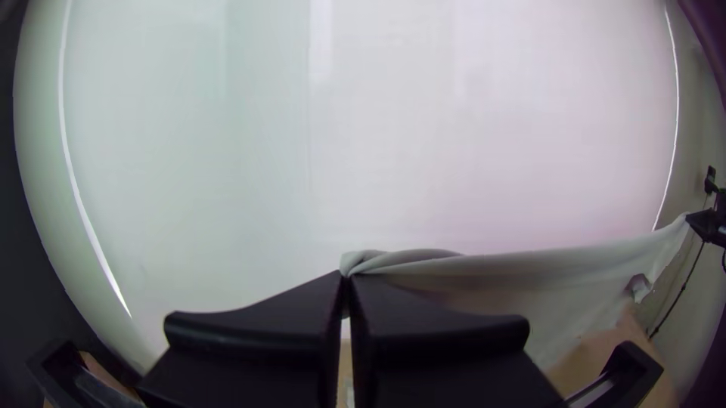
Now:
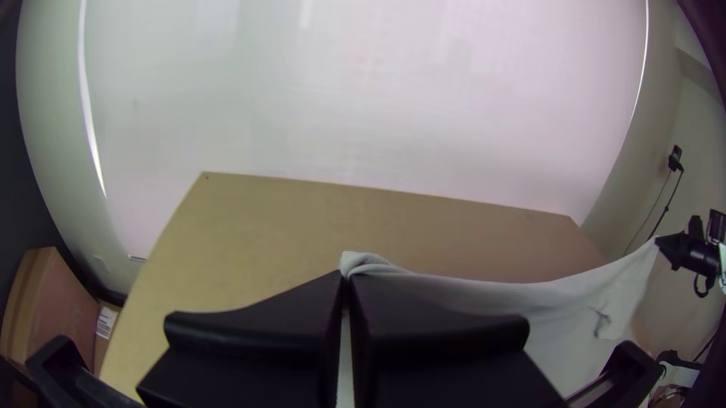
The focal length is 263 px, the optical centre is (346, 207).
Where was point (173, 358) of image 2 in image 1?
on the gripper
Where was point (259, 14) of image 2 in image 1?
[262, 174]
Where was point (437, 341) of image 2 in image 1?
on the gripper
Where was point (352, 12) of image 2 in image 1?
[383, 161]
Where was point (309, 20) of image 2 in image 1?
[328, 179]
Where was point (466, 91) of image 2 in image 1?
[525, 226]
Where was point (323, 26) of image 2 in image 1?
[347, 185]
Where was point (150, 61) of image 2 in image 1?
[152, 218]
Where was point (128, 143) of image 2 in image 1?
[153, 289]
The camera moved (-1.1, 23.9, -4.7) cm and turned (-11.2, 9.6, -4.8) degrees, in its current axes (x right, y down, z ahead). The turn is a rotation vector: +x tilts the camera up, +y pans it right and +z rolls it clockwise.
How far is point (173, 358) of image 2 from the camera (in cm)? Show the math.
Match in image 1: it moves with the camera, so can't triangulate
Estimated depth ≈ 3.5 cm
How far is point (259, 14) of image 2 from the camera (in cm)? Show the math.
Match in image 1: (262, 174)
Lens distortion: too large to triangulate
Estimated depth ≈ 38.0 cm
